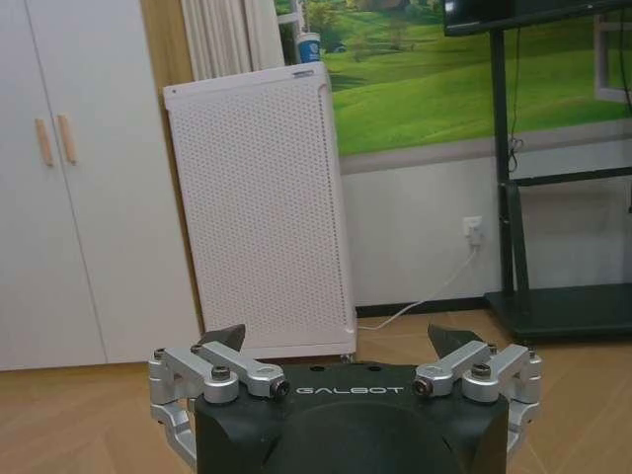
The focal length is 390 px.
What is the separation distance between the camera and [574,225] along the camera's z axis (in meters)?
1.682

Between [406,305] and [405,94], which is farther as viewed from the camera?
[406,305]

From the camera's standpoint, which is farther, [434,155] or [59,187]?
[434,155]

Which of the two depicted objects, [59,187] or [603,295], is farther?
[603,295]

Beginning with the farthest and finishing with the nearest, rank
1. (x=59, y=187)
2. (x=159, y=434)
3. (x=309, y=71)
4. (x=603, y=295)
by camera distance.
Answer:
(x=603, y=295) → (x=59, y=187) → (x=309, y=71) → (x=159, y=434)

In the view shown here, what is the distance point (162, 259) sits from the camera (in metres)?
1.402

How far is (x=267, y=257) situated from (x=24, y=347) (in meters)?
1.076

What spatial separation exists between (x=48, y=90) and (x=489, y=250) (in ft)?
6.036

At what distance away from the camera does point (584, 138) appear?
1610 millimetres

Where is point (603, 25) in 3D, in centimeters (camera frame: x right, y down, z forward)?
(113.5, -86.4, 152.6)

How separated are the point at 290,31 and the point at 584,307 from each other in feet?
5.356

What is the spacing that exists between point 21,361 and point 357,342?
4.485 feet

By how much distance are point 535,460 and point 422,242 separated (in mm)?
1026

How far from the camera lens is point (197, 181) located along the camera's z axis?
134.1cm

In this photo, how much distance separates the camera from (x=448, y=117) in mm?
1657

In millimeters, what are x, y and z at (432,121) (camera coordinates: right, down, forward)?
(495, -523, 1670)

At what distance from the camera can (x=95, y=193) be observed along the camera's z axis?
1.382 m

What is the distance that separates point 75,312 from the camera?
148.5 cm

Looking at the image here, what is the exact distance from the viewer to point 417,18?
1.600 m

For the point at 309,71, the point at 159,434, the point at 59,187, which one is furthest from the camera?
the point at 59,187

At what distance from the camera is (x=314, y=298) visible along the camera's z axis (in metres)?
1.369

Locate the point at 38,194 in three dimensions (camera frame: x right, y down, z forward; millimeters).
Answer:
(-1020, -180, 1408)

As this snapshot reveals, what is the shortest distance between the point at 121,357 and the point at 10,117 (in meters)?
0.961
